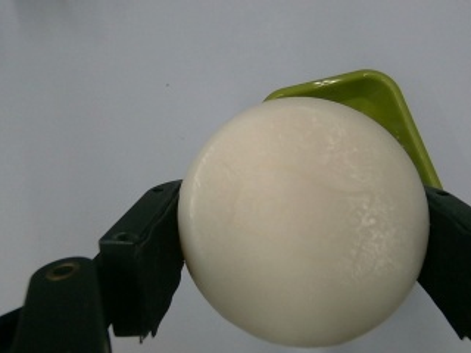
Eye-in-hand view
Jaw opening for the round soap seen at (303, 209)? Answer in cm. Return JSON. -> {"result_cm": 5.9}
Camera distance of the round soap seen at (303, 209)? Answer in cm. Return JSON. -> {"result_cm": 7.3}
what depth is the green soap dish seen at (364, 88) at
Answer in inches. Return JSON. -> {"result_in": 8.3}
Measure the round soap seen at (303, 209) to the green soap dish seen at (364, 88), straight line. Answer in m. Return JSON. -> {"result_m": 0.164}
